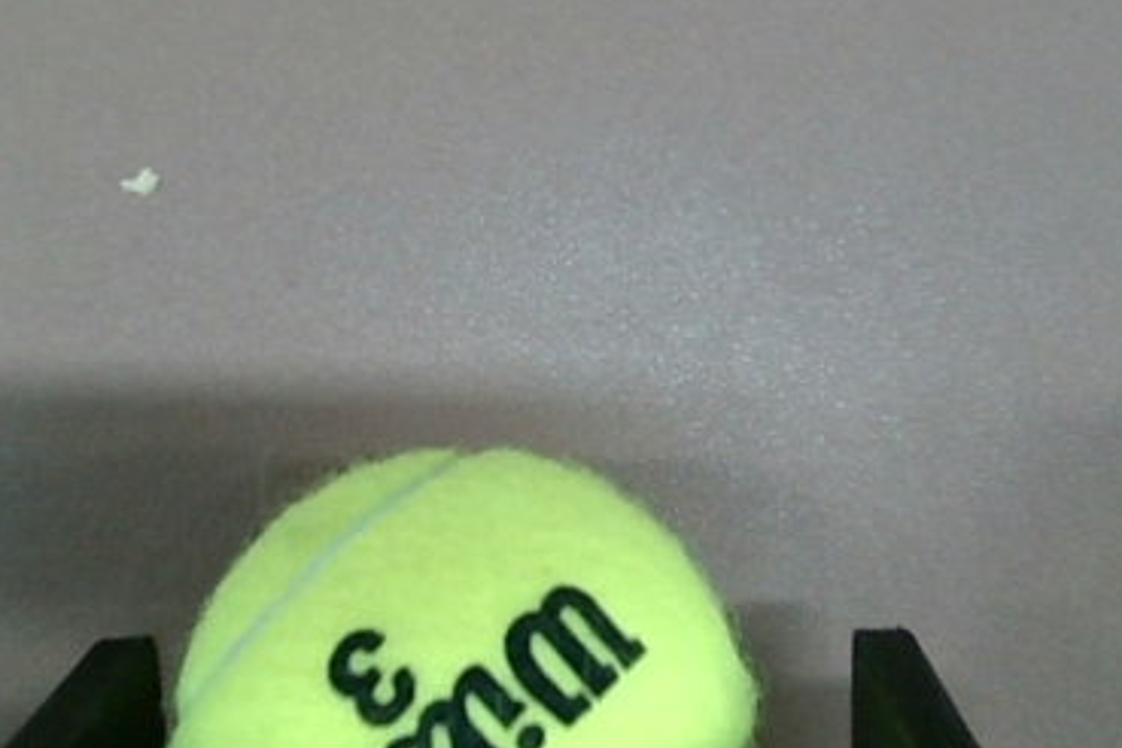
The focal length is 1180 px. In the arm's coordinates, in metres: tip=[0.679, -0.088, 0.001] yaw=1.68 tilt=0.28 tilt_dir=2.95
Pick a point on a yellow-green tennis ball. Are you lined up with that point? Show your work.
Yellow-green tennis ball: at (469, 694)
Where the gripper would land: (510, 673)
Gap right in the image ≈ -0.006 m
Gap up in the image ≈ 0.005 m
Image right, in the arm's axes = (cos(yaw), sin(yaw)) = (cos(1.68), sin(1.68)) = (-0.109, 0.994)
Image up, in the arm's axes = (-sin(yaw), cos(yaw)) = (-0.994, -0.109)
Move = gap right * image right + gap up * image up = -0.006 * (-0.109, 0.994) + 0.005 * (-0.994, -0.109) = (-0.004, -0.007) m
Goal = tip + move = (0.679, -0.088) + (-0.004, -0.007) = (0.675, -0.095) m
Distance to move = sqrt((-0.004)^2 + (-0.007)^2) = 0.008 m
Lined up (within 0.02 m)? 0.008 < 0.02, so yes
